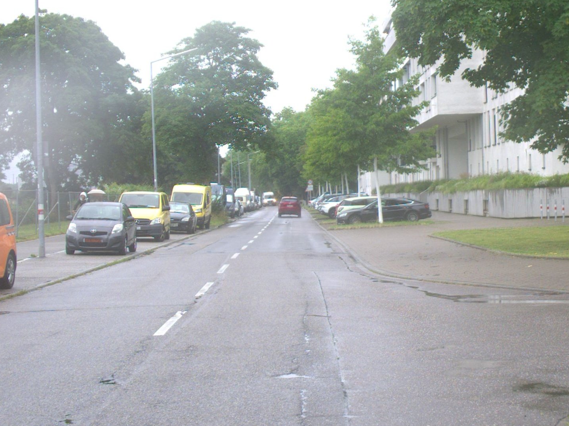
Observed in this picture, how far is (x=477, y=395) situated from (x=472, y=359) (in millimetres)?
2323

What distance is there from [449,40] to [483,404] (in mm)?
20477

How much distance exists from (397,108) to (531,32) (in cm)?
3226

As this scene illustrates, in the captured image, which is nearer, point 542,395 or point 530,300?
point 542,395

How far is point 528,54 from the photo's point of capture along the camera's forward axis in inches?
1220

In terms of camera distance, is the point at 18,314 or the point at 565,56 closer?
the point at 18,314

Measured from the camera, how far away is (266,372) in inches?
461

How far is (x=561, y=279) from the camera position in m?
22.8

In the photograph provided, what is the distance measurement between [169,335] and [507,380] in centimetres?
482

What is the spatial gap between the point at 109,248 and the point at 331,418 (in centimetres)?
2927

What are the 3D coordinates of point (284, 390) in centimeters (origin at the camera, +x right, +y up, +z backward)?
(0, -141, -1078)

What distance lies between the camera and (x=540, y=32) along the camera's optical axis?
32246mm

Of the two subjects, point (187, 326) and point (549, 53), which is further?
point (549, 53)

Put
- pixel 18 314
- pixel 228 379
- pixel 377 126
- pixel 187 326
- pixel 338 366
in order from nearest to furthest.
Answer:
pixel 228 379
pixel 338 366
pixel 187 326
pixel 18 314
pixel 377 126

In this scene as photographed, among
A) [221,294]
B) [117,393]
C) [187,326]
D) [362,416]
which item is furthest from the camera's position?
[221,294]

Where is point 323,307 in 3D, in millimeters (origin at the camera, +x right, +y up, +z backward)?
(527, -1290, -18494)

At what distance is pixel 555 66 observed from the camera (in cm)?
2960

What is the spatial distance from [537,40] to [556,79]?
2106 millimetres

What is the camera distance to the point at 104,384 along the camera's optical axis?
37.1 feet

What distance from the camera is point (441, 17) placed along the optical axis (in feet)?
93.2

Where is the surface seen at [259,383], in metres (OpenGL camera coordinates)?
(-0.21, -1.39, -11.10)

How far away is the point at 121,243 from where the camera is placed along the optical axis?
38.1 m

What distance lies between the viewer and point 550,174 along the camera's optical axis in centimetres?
7122
